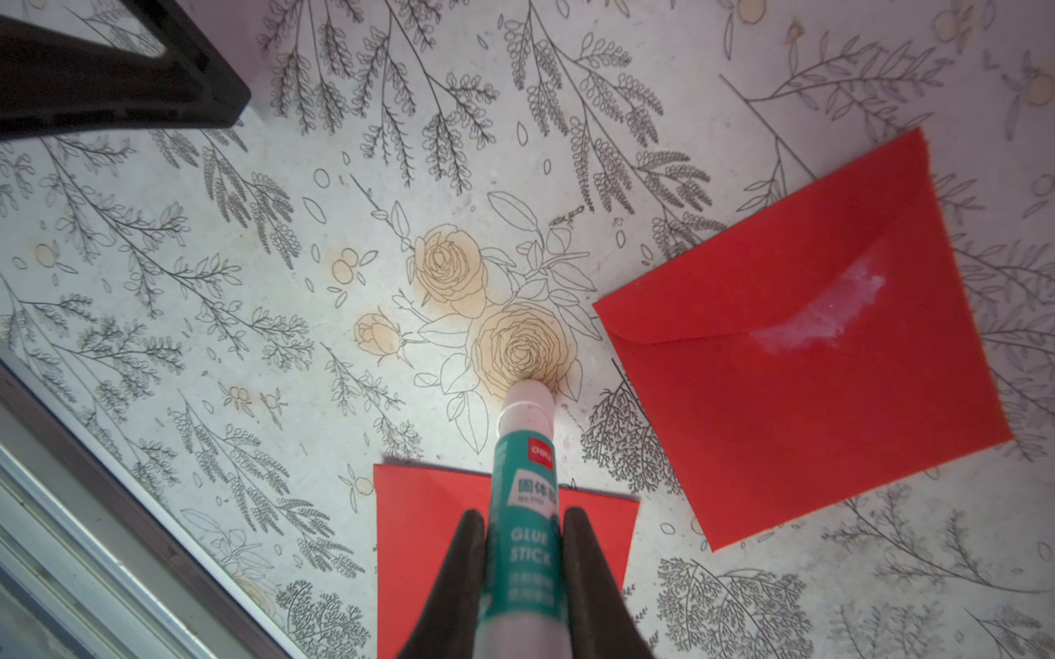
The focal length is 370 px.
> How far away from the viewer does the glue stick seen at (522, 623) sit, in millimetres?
about 63 millimetres
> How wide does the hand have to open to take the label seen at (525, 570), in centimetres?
about 1.5 centimetres
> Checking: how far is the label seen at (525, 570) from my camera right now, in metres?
about 0.070 metres
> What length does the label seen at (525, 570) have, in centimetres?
about 4.2 centimetres
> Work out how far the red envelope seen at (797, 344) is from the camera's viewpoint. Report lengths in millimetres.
about 127 millimetres
